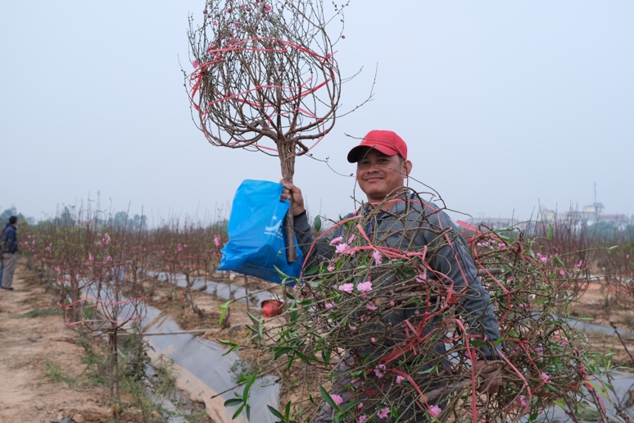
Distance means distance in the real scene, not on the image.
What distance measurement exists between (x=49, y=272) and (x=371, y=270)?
42.4ft

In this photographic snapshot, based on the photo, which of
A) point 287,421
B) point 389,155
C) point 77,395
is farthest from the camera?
point 77,395

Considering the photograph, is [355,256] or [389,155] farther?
[389,155]

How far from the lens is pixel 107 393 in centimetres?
502

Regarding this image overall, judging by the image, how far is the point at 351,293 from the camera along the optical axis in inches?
57.2

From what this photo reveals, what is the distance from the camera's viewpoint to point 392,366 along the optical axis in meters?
1.57

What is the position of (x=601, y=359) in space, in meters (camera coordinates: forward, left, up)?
(1.91, -1.02, -0.53)

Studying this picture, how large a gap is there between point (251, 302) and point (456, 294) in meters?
7.76

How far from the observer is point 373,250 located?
1514mm

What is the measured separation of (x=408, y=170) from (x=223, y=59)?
87 cm

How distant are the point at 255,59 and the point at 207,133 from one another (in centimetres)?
36

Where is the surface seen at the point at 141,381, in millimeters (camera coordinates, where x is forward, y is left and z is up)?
(5529, 1758, -1703)

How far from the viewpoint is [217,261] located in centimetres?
1409

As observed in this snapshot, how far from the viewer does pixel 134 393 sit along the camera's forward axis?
4.32 metres

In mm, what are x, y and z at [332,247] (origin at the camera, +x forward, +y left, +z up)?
(2038, -61, -137)

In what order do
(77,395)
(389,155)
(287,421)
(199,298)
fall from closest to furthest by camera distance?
(287,421) → (389,155) → (77,395) → (199,298)

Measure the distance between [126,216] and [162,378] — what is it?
5.63ft

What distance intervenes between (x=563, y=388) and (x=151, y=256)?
480 inches

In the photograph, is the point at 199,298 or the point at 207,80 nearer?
the point at 207,80

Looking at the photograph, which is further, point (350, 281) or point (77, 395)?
point (77, 395)

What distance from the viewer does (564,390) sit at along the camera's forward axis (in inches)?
70.3

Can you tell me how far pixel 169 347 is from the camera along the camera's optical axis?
705 cm

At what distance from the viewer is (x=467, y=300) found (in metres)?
1.59
